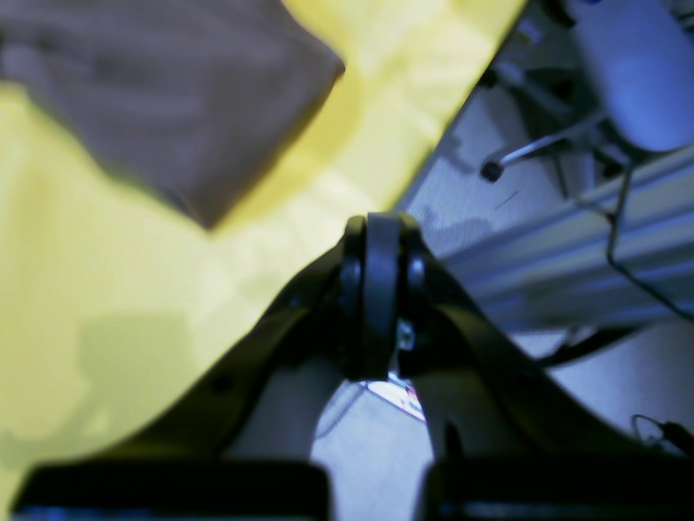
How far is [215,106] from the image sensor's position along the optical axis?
247 mm

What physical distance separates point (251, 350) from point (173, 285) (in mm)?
158

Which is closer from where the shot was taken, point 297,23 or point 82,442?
point 82,442

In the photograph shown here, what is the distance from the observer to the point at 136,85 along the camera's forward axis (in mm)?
236

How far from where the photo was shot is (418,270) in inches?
3.69

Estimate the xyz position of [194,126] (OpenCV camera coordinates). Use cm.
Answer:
(-8.9, -7.8, 23.8)

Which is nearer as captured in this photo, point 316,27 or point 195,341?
point 195,341

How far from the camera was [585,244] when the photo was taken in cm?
20.6

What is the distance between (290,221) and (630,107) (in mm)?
1184

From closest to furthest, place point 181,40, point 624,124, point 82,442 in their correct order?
point 82,442, point 181,40, point 624,124

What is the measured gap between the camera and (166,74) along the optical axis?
244 millimetres

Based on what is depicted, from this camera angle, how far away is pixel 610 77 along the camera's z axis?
1025 millimetres

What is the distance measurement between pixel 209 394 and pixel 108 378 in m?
0.162

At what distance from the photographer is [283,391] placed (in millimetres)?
72

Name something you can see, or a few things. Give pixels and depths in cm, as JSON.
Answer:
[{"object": "shirt", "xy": [158, 93], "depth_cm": 23.8}, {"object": "metal rail", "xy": [663, 217], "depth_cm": 17.6}]

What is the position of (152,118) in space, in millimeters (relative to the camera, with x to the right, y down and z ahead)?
(-110, -81, 232)

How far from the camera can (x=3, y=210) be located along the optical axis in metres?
0.198

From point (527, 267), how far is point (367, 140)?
0.139 meters
